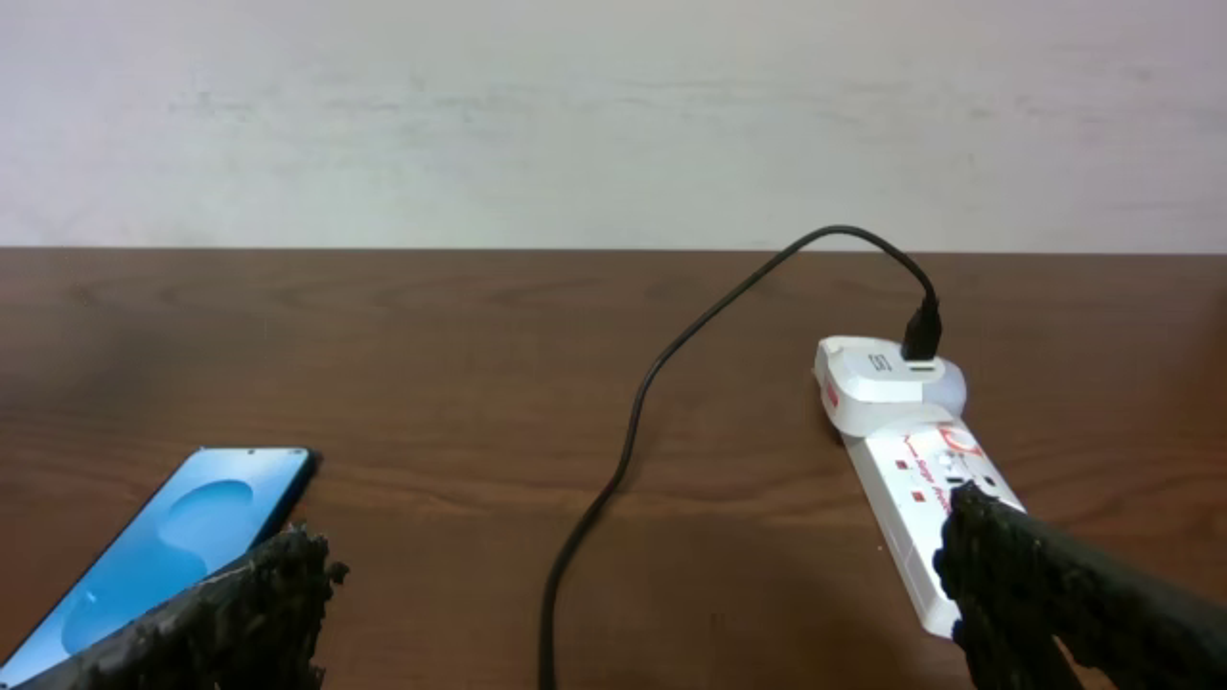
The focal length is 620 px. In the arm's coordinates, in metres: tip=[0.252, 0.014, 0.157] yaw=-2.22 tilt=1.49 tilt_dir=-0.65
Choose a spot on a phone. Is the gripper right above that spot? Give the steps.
Phone: at (173, 547)
Going straight down, the gripper lands: below the picture
Gap right in the picture ≈ -0.214 m
Gap up in the picture ≈ 0.148 m
Picture right, in the arm's axes = (cos(yaw), sin(yaw)) = (cos(-2.22), sin(-2.22)) = (-0.605, -0.797)
Picture up, in the arm's axes = (-sin(yaw), cos(yaw)) = (0.797, -0.605)
Move = gap right × picture right + gap up × picture up = -0.214 × (-0.605, -0.797) + 0.148 × (0.797, -0.605) = (0.247, 0.081) m
New position = tip + move = (0.252, 0.014) + (0.247, 0.081) = (0.499, 0.095) m
Distance to move = √(0.247² + 0.081²) = 0.260 m
Lined up (within 0.02 m)? 0.260 ≥ 0.02, so no
